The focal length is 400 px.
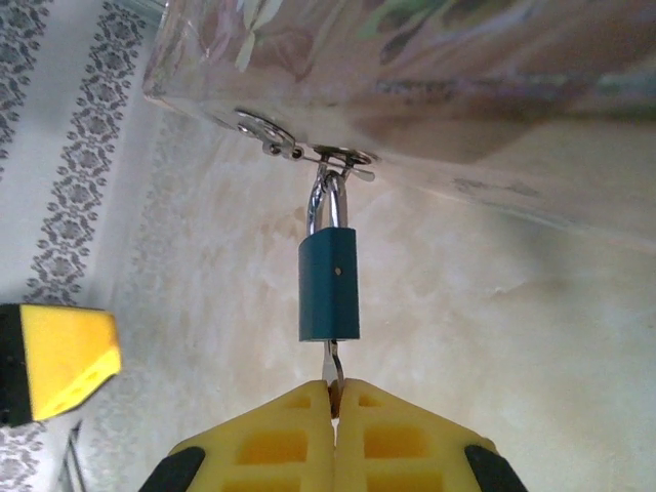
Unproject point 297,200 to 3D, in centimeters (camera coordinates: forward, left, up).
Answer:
(22.0, 1.7, 2.7)

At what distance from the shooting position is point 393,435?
2.82 inches

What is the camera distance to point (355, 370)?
0.16m

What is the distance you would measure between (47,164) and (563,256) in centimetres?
73.1

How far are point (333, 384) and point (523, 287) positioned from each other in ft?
0.20

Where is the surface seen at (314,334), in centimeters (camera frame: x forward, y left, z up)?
(8.7, 0.3, -1.8)

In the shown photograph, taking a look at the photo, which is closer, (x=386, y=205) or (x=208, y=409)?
(x=386, y=205)

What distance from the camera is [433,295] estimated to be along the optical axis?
13.5cm

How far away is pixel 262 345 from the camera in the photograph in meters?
0.22

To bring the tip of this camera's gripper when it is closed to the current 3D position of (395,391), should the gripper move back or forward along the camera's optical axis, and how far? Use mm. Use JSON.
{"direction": "forward", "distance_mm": 46}

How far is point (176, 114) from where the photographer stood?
50.9cm

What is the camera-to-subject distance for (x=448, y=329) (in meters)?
0.13

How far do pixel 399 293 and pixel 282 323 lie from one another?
0.260ft

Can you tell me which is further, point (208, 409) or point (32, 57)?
point (32, 57)

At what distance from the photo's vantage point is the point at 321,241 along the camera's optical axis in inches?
3.53

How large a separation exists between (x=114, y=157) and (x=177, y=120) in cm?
25.4

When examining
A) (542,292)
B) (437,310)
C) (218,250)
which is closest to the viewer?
(542,292)

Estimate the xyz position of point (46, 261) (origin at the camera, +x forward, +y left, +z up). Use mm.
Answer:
(615, 434, -18)

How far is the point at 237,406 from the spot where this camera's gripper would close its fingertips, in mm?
151

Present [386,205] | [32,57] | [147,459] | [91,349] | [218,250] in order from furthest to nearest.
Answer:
[32,57], [147,459], [218,250], [91,349], [386,205]

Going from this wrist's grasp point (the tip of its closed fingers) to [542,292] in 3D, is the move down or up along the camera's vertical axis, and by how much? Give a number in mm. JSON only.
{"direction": "up", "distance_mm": 24}

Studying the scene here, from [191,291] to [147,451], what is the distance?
13.7 cm

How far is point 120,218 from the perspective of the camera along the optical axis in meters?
0.68

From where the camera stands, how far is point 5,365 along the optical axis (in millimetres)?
202

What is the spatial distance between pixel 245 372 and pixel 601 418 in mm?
176

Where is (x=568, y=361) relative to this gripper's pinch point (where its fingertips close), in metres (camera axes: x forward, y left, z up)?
(0.005, -0.059, 0.008)

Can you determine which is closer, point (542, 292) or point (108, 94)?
point (542, 292)
